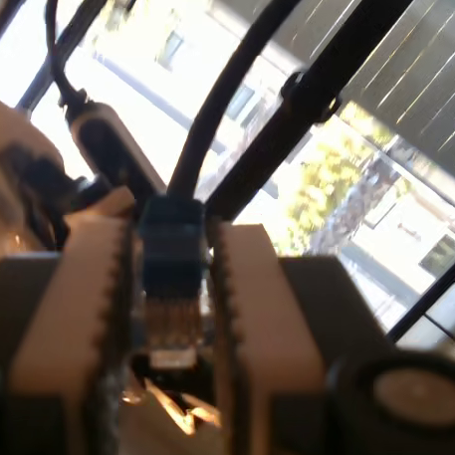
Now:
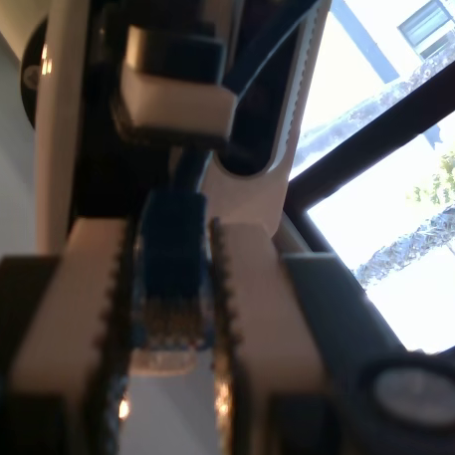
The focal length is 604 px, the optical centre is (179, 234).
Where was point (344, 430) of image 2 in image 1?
on the gripper
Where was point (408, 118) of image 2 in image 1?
[246, 181]
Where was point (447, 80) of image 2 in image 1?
[268, 139]
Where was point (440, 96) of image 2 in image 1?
[266, 154]
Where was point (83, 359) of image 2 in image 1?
on the gripper
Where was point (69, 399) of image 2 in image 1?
on the gripper
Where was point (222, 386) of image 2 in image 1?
moved
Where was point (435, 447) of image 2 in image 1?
on the gripper
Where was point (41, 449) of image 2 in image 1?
on the gripper
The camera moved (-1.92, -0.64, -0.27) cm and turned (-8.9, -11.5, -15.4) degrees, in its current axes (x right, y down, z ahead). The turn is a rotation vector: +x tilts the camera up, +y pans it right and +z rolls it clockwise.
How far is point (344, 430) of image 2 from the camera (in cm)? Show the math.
In image 1: it moves with the camera, so can't triangulate
Depth by eye ~ 6.6 cm
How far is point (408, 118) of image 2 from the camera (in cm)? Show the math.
In image 1: (246, 181)
Lens distortion: small
Corrected for the turn = (246, 181) rotated by (8.9, 11.5, 15.4) degrees = (401, 119)
Disparity in x = 401 - 408 = -7 px, too small to triangulate
Depth by eye ~ 233.8 cm
